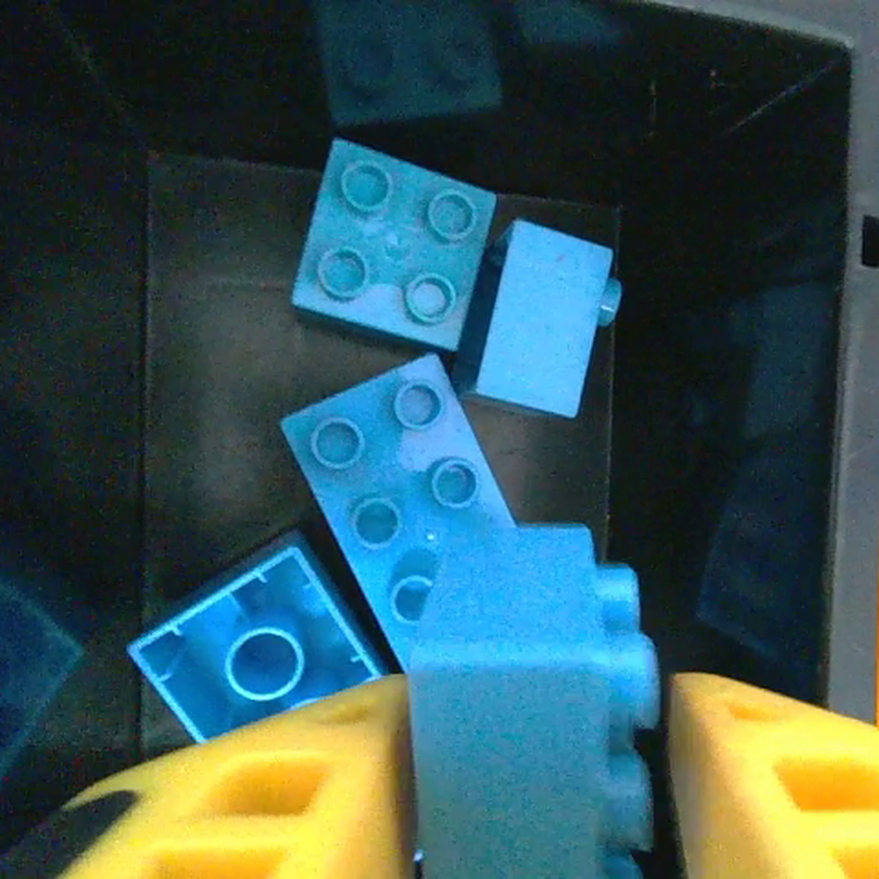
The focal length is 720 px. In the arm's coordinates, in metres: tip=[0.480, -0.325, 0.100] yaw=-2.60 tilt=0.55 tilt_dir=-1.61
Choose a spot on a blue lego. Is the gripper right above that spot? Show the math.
Blue lego: pixel (524, 696)
Spot straight below the gripper: (546, 713)
Error right in the image ~ -0.010 m
Error up in the image ~ 0.012 m
Image right, in the arm's axes = (cos(yaw), sin(yaw)) = (cos(-2.60), sin(-2.60)) = (-0.857, -0.516)
Image up, in the arm's axes = (-sin(yaw), cos(yaw)) = (0.516, -0.857)
Move = error right * image right + error up * image up = -0.010 * (-0.857, -0.516) + 0.012 * (0.516, -0.857) = (0.015, -0.005) m
Target = tip + move = (0.480, -0.325) + (0.015, -0.005) = (0.495, -0.330) m
Length of the move = sqrt(0.015**2 + (-0.005)**2) = 0.016 m
Lined up (within 0.02 m)? 0.016 < 0.02, so yes
